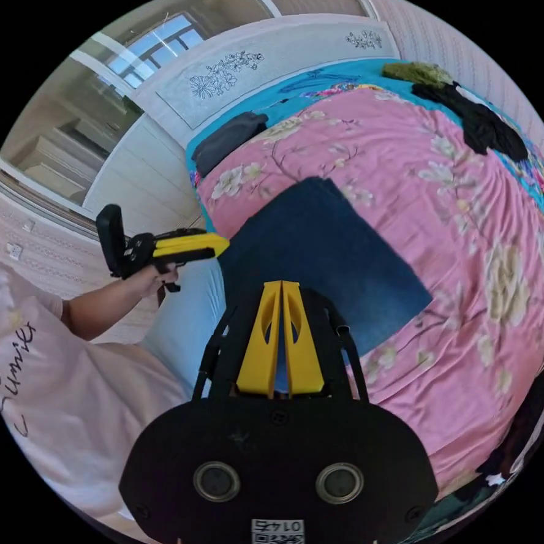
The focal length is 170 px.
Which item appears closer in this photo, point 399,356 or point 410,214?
point 399,356

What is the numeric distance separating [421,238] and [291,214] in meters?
0.236

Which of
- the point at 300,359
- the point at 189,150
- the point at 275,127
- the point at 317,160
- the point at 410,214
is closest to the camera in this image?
the point at 300,359

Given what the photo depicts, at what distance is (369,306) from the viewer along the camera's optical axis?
209 millimetres

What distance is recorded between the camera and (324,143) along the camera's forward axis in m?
0.359

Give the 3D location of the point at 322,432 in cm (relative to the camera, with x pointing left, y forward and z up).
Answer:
(-1.4, 3.5, -4.7)

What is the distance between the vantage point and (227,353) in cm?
6.9

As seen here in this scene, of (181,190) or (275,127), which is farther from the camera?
(181,190)

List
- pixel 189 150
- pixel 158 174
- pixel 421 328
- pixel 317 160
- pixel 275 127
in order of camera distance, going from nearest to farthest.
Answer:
pixel 421 328
pixel 317 160
pixel 275 127
pixel 189 150
pixel 158 174

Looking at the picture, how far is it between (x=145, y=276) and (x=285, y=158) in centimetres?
40.9

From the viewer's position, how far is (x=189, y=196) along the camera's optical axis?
1.269 m

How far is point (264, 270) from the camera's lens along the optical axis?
29.4 centimetres

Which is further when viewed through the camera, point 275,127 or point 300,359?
point 275,127

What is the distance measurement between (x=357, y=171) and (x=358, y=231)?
157mm

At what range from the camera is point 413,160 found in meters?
0.256

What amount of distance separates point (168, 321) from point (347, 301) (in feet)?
1.194

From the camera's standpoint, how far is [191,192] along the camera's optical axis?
49.06 inches

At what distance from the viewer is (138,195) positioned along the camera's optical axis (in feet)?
3.239

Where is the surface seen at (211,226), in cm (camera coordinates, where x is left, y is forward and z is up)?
(18.1, 48.8, 13.5)

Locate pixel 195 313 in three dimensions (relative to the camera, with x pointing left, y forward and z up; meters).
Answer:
(0.174, 0.361, -0.091)

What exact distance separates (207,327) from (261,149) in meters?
0.515

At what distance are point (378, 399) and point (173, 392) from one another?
33.0cm

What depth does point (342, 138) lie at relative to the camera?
0.342m
